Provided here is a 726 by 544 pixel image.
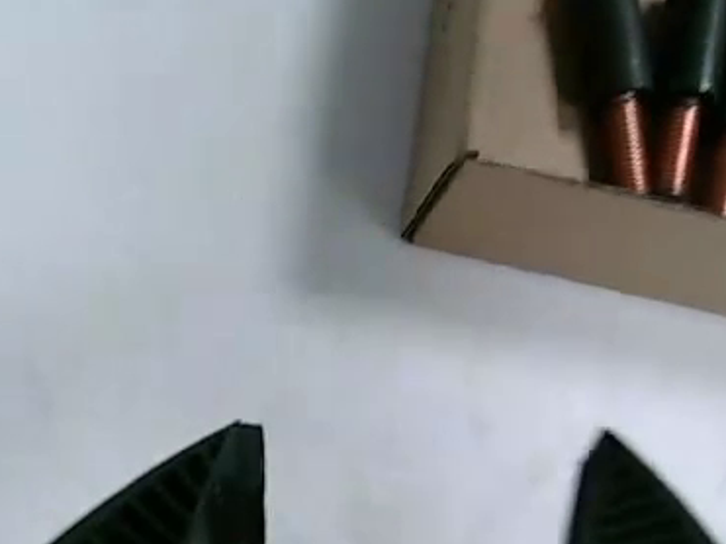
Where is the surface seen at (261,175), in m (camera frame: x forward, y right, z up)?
(0.233, -0.027, 0.025)

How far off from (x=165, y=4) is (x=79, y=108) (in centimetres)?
3.8

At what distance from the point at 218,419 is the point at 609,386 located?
0.347 ft

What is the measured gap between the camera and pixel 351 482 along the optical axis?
21.7cm

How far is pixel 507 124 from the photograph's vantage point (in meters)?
0.257

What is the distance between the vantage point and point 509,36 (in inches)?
10.41

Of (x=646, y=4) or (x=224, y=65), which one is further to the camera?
(x=646, y=4)

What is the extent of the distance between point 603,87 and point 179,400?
147mm

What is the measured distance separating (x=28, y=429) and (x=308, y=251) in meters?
0.082

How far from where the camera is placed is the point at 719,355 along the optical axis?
0.256 meters

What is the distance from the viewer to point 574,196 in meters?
0.208

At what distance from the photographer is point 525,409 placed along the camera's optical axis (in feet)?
0.772

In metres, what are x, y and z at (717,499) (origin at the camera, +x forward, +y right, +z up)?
(0.243, 0.094, -0.061)

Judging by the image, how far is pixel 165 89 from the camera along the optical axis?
232 mm

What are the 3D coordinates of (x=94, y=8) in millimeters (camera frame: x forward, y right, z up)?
(233, -71, 69)

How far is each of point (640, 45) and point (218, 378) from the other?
15.1 cm

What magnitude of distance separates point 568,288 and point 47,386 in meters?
0.140

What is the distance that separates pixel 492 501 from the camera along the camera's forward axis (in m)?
0.226

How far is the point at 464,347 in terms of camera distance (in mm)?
235

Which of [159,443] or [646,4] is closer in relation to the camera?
[159,443]
